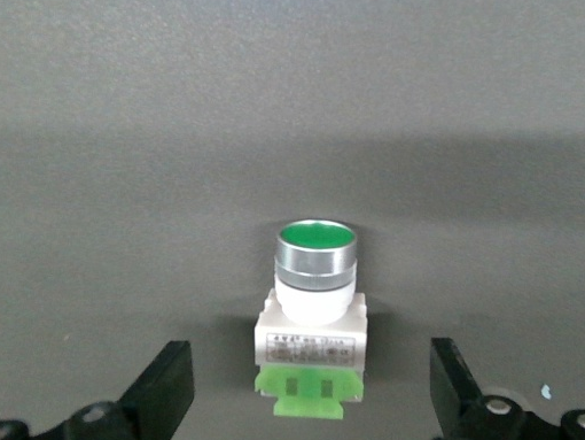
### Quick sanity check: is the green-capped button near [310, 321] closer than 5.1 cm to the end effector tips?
Yes

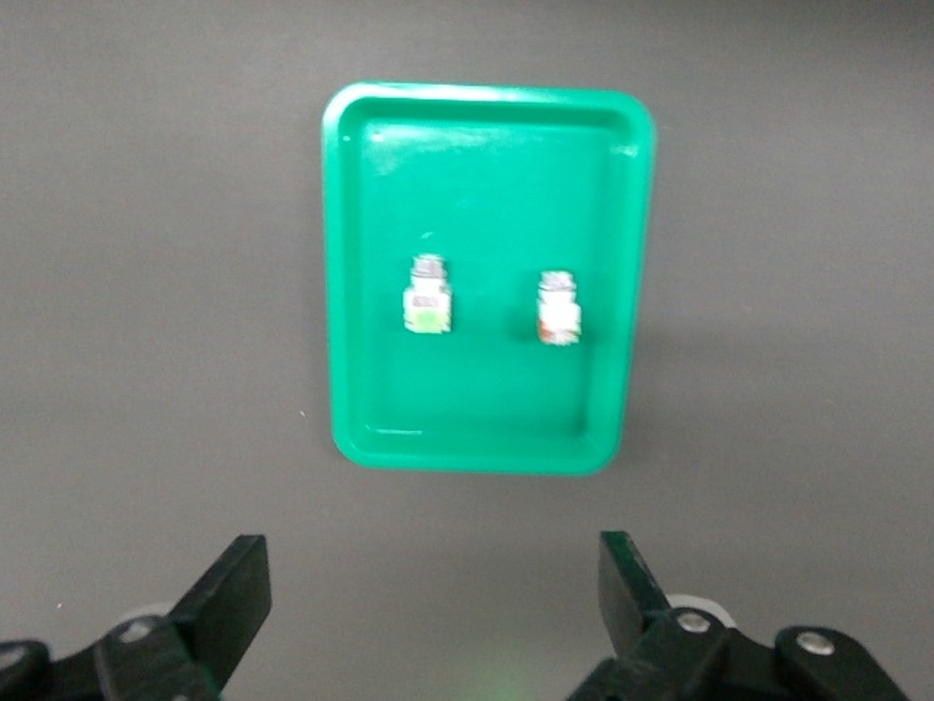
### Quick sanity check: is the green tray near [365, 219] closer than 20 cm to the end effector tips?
No

